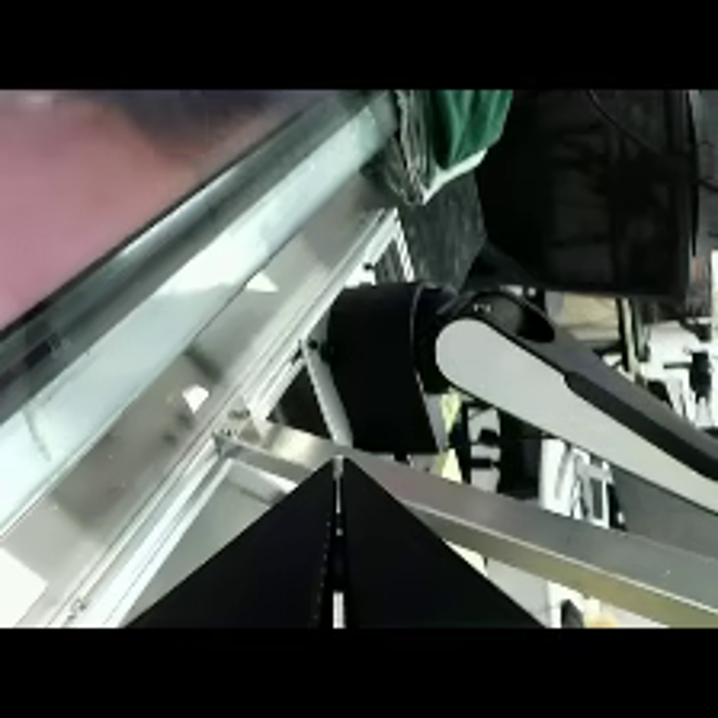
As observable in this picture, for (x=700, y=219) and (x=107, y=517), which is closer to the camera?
(x=107, y=517)

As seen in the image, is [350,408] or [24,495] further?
[350,408]

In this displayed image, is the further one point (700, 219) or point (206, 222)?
point (700, 219)

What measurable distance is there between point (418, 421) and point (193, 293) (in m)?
0.218

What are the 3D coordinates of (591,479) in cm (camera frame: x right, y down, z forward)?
(59.1, 25.1, 177.5)

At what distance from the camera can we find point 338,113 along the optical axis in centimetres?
69.1

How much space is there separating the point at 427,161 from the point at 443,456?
0.334m

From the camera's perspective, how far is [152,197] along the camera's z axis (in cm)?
46.1

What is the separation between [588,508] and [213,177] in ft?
5.074

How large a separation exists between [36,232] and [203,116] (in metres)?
0.173

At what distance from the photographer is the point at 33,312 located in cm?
38.0

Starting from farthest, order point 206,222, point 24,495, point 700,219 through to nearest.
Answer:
point 700,219, point 206,222, point 24,495

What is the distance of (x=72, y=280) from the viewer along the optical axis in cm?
40.2

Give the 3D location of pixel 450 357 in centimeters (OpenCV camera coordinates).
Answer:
(8.3, -1.0, 55.8)

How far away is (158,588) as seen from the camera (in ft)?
1.484

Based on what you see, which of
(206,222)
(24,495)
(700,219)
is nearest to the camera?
(24,495)

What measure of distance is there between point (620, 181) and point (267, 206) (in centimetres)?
105.7

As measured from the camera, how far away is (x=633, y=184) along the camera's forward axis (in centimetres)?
141.6

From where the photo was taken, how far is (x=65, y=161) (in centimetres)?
39.9

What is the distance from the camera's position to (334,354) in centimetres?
61.0

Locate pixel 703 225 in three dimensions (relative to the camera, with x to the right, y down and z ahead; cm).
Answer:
(66.8, -26.3, 139.5)

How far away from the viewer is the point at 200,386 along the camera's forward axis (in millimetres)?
499

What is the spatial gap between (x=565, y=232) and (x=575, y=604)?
785mm
